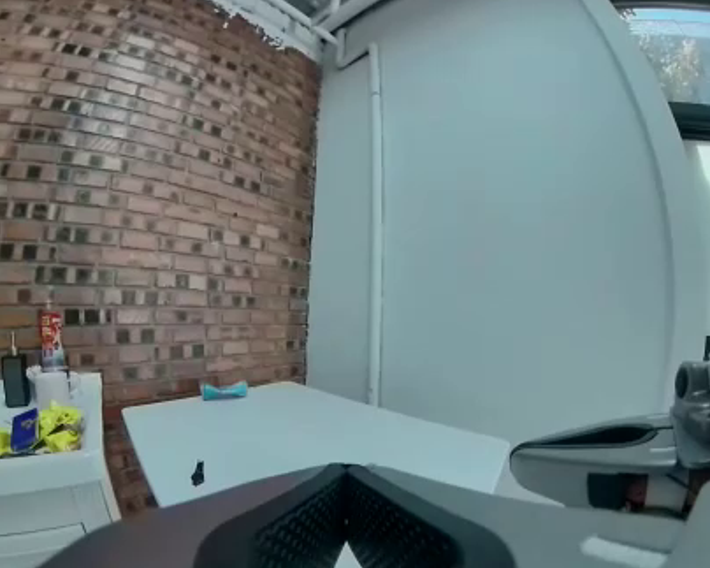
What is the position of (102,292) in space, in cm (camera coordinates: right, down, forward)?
(-75.1, -0.7, 61.0)

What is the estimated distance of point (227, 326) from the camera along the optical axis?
0.927 metres

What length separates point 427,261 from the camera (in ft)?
2.904

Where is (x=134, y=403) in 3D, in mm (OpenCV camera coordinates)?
(-711, 356, 633)

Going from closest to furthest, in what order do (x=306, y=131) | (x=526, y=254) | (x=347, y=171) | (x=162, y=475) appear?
(x=162, y=475) → (x=526, y=254) → (x=347, y=171) → (x=306, y=131)

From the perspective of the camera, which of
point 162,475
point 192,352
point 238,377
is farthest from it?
point 238,377

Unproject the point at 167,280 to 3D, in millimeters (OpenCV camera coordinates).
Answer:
(-618, -32, 772)

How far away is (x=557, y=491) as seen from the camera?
0.324 ft

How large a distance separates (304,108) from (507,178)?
3.505 ft

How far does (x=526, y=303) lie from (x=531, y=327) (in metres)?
0.070

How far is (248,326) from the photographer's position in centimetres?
99.6

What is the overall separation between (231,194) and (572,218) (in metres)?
1.126

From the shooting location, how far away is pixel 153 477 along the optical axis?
0.279m

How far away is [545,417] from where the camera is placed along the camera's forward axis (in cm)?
58.4

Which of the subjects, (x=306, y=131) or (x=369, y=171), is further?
(x=306, y=131)

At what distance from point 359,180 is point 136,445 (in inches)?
45.60

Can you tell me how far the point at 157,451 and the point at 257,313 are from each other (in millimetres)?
698

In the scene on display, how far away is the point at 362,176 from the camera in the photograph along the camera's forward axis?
1117 millimetres

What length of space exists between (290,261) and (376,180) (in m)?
0.499

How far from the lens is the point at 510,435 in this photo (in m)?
0.634

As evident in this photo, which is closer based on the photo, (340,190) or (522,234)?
(522,234)

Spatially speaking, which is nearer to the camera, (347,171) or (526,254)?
(526,254)

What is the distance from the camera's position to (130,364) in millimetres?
648
